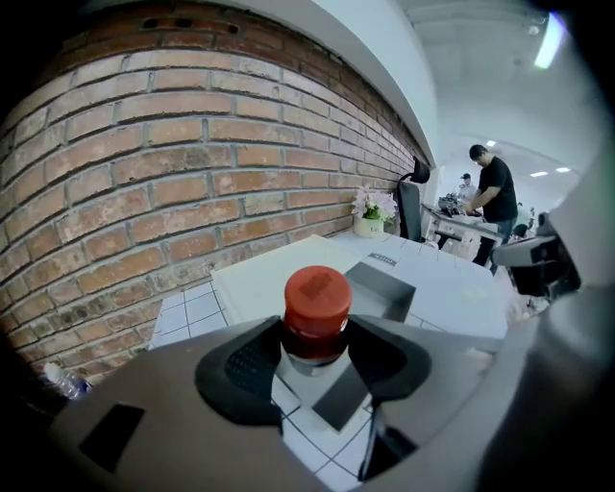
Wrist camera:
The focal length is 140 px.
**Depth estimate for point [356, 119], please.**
46.5 centimeters

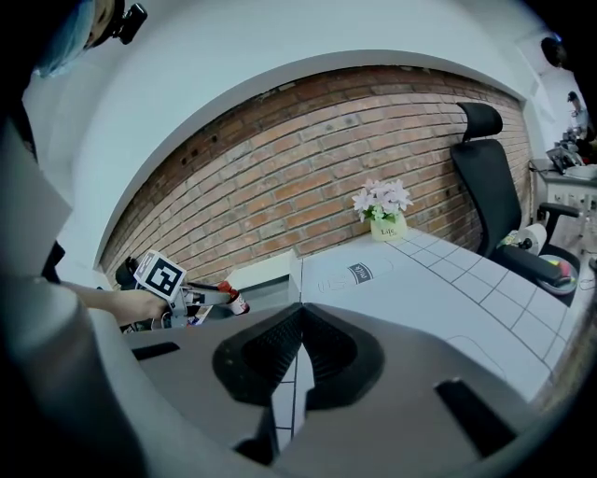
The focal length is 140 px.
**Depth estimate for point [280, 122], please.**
45.8 centimeters

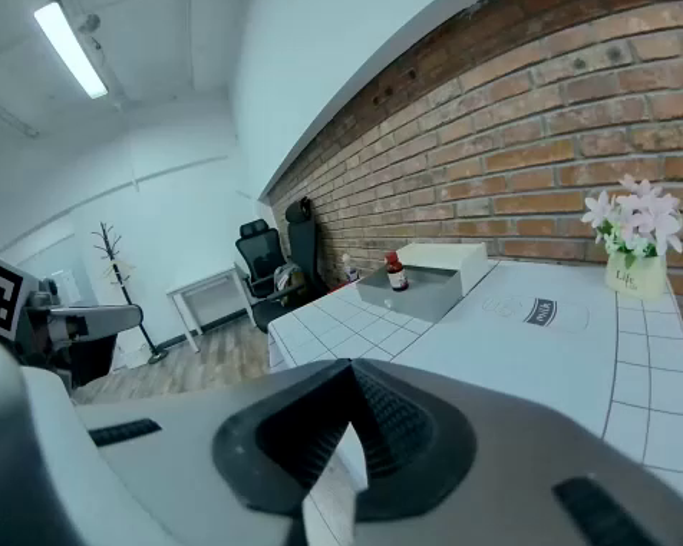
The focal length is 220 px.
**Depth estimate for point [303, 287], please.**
145.2 centimeters

